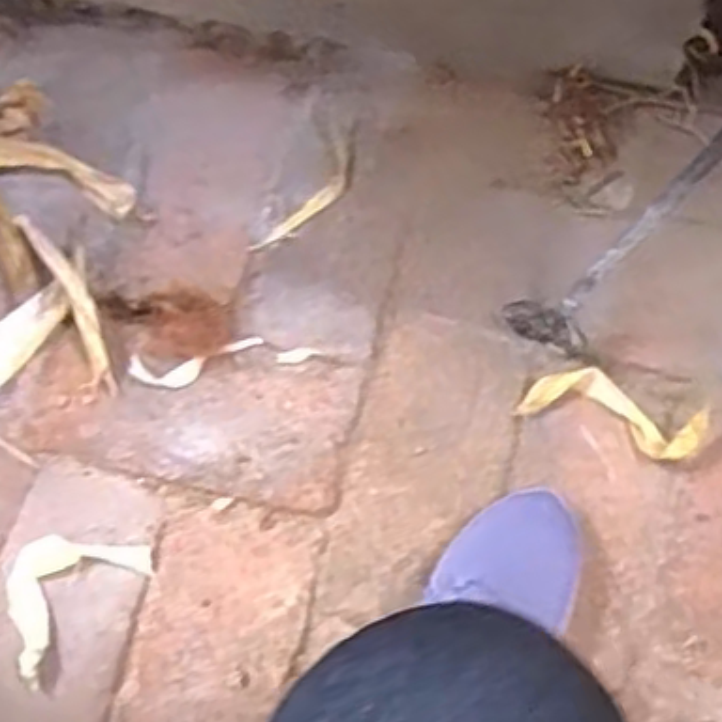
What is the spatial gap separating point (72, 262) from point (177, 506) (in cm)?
20.3

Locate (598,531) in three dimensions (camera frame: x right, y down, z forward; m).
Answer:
(0.173, 0.123, 0.764)

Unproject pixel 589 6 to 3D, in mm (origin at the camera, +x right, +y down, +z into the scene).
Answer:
(159, -247, 721)

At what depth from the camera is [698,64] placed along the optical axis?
2.688 ft

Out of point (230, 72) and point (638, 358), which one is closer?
point (638, 358)

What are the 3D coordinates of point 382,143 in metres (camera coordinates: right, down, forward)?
(0.018, -0.176, 0.852)

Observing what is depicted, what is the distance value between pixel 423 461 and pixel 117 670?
260 mm

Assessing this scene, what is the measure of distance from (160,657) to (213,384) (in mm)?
197

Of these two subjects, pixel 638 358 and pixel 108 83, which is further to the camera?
pixel 108 83

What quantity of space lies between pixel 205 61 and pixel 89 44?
0.325 feet

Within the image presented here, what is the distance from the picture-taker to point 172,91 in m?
0.876

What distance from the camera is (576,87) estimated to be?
31.69 inches

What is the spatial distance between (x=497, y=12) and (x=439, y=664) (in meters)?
0.589

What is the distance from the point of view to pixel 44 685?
2.508 feet

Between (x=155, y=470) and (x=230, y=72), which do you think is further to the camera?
(x=230, y=72)

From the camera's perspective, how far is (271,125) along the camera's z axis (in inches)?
33.53

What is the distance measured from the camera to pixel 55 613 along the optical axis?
2.535 feet

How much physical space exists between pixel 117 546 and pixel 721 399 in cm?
45.5

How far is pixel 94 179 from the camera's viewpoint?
843mm

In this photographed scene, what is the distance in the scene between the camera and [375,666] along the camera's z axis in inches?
11.83

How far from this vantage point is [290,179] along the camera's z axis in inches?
33.05
